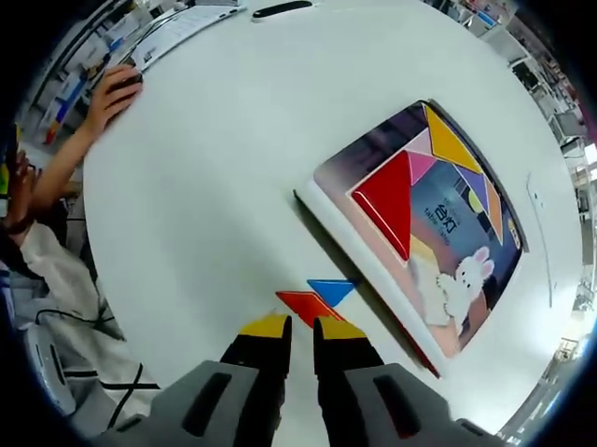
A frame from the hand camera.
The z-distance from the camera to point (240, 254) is 7.8 inches.
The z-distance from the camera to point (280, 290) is 7.3 inches.
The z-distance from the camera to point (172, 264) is 8.1 inches.
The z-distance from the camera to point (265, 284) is 7.5 inches.
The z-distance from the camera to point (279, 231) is 7.7 inches.
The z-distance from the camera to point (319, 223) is 7.5 inches.
